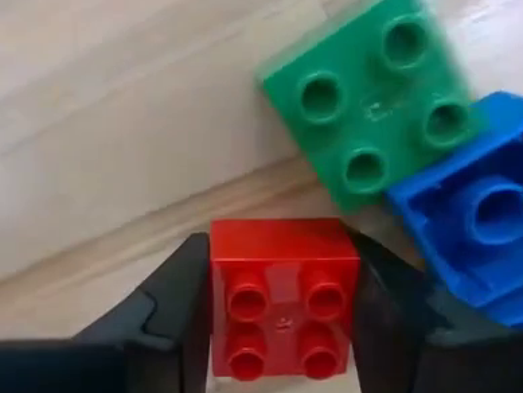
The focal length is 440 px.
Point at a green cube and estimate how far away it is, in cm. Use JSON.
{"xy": [373, 94], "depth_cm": 8.0}
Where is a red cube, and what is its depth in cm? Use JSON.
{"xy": [281, 299], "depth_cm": 9.4}
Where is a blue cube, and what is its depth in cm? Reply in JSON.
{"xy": [494, 210], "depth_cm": 8.7}
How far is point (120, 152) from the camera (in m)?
0.106
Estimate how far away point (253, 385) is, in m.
0.130
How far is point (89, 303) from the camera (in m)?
0.121
